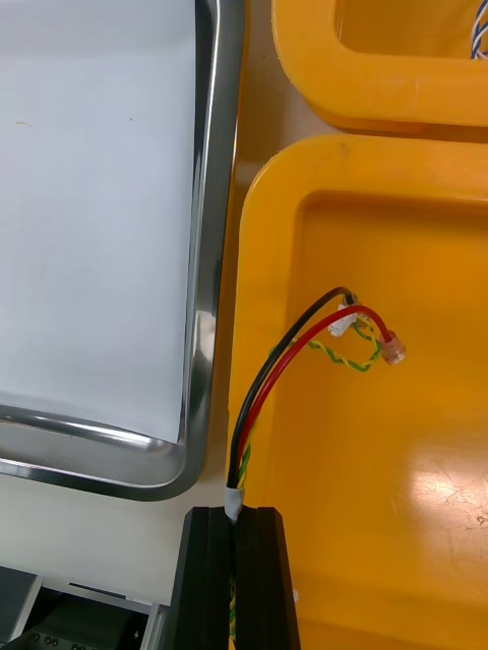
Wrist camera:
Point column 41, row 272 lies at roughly twenty-one centimetres from the camera.
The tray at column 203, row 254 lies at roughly seventeen centimetres from the camera.
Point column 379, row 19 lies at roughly sixteen centimetres from the camera.
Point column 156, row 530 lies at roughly twenty-six centimetres from the camera.
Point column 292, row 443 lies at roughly twenty-two centimetres from the camera.
